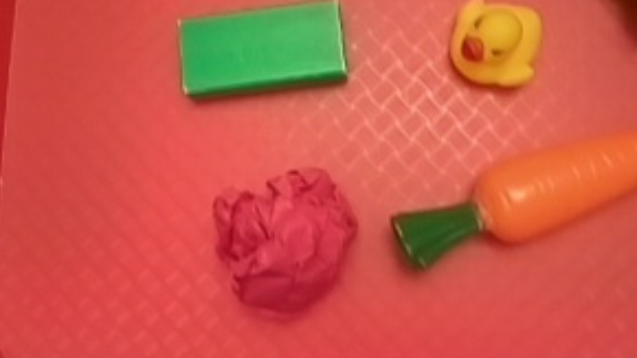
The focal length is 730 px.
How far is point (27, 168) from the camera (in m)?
0.29
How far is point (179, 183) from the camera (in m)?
0.28
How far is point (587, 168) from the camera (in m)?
0.25
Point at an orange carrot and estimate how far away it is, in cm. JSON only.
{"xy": [532, 194], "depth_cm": 25.1}
